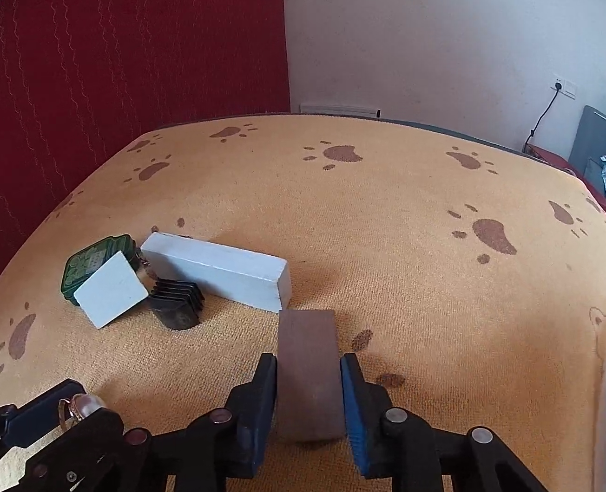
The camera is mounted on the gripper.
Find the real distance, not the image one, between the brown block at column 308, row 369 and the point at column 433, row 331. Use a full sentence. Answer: The segment joining the brown block at column 308, row 369 and the point at column 433, row 331 has a length of 7.1 centimetres.
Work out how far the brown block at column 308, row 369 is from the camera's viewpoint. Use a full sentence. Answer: Along the camera's viewing axis, the brown block at column 308, row 369 is 11.1 centimetres out.
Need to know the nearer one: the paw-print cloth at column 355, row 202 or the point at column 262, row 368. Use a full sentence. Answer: Looking at the paw-print cloth at column 355, row 202 and the point at column 262, row 368, the camera sits closer to the point at column 262, row 368.
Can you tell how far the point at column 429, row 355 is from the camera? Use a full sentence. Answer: In this image, the depth of the point at column 429, row 355 is roughly 12.5 centimetres.
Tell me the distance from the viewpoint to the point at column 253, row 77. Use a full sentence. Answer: In this image, the depth of the point at column 253, row 77 is roughly 91.1 centimetres.
